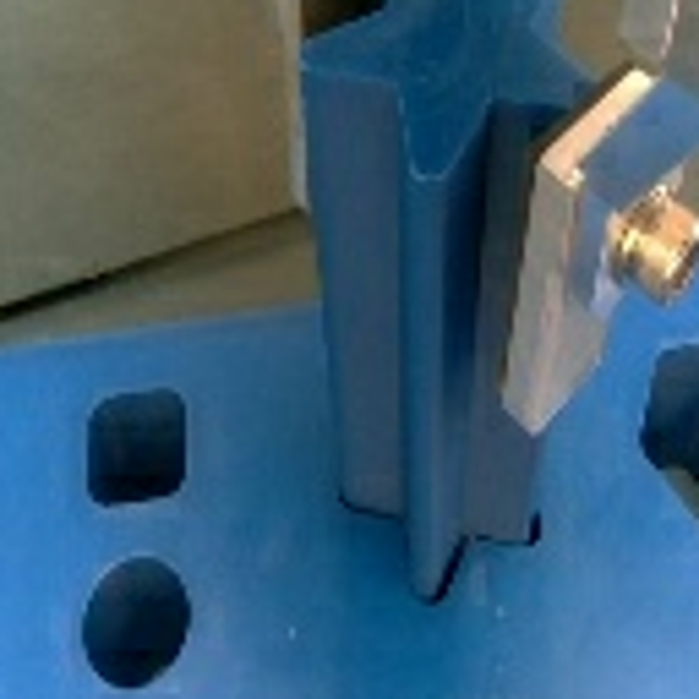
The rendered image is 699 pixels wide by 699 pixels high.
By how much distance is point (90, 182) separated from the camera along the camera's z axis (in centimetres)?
27.4

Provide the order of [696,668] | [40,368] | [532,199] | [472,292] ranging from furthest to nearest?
[40,368], [696,668], [472,292], [532,199]

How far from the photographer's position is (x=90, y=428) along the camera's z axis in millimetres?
202

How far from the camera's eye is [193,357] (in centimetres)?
20.9

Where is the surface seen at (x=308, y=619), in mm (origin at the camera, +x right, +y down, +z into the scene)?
(-8, 43, 177)

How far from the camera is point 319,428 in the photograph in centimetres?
19.9

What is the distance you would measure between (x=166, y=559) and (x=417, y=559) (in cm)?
5.6

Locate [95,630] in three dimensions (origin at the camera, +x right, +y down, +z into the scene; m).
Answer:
(-0.055, 0.046, 0.185)

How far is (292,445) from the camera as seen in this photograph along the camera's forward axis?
197 millimetres

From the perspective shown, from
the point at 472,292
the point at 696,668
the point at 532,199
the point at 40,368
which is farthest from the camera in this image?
the point at 40,368

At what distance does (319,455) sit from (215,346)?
3.5 cm

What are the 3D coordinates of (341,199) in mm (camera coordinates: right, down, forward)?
(-1, -17, 132)

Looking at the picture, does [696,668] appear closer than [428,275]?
No

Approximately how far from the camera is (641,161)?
0.105 meters

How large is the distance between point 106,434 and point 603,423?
0.391ft

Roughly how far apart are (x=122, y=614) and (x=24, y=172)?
0.409ft

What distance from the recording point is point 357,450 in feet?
0.551

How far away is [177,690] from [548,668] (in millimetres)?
76

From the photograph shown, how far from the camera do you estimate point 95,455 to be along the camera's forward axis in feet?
0.672

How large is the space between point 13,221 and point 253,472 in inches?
4.86

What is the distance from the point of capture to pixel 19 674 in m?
0.174

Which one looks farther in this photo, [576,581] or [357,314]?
[576,581]

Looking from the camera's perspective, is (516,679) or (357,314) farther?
(516,679)
